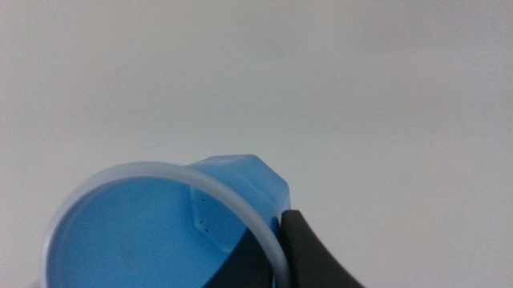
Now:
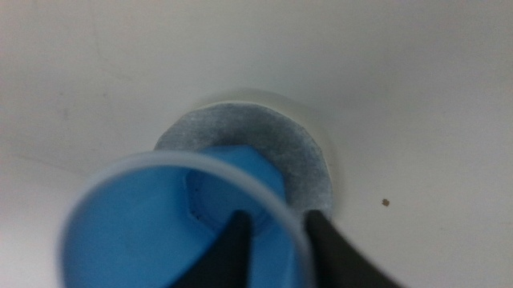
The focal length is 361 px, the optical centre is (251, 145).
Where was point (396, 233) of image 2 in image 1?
out of view
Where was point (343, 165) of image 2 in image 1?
out of view
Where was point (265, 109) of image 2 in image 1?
out of view
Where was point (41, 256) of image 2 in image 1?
out of view
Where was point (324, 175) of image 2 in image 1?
out of view
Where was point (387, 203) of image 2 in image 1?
out of view
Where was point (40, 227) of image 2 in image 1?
out of view
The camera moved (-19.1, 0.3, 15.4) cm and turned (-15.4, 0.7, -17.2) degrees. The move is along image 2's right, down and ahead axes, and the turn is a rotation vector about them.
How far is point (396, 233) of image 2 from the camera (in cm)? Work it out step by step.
Match in image 1: out of view, so can't triangulate
Depth by eye ≈ 16.5 cm
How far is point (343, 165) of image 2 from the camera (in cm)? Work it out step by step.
Match in image 1: out of view, so can't triangulate
Depth by eye ≈ 16.1 cm
